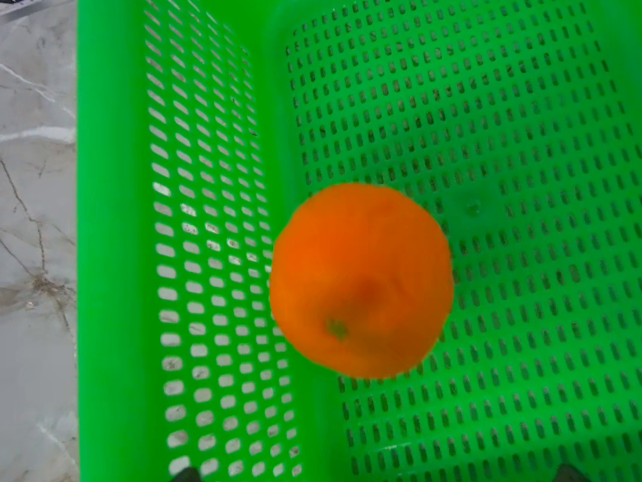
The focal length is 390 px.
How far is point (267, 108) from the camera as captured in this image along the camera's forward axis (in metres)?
0.23

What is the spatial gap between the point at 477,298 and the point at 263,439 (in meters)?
0.11

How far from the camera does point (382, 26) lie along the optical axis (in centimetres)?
23.1

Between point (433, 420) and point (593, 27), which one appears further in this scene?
point (593, 27)

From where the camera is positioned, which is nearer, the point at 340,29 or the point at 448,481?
the point at 448,481

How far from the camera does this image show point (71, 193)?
281 mm

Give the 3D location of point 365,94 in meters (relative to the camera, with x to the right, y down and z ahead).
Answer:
(0.027, -0.077, 0.223)

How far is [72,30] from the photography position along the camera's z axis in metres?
0.32

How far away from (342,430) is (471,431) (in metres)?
0.06

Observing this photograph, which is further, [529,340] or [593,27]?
[593,27]

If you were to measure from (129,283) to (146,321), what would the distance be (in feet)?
0.04

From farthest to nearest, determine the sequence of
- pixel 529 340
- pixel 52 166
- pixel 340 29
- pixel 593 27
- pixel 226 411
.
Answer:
pixel 52 166
pixel 340 29
pixel 593 27
pixel 529 340
pixel 226 411

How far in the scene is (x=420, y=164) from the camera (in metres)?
0.20

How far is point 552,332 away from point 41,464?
281 mm

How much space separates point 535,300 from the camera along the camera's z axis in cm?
16.8

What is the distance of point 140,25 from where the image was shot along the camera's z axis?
0.17m

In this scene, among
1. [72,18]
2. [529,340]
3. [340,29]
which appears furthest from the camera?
[72,18]

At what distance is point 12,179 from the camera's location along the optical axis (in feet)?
0.98

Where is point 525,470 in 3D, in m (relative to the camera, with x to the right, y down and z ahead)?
(0.089, 0.093, 0.152)

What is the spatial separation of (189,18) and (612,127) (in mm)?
208

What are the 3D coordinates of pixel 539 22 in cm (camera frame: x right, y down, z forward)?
(11.9, -11.0, 20.2)

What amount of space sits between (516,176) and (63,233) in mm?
275

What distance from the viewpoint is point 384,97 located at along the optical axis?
0.22m
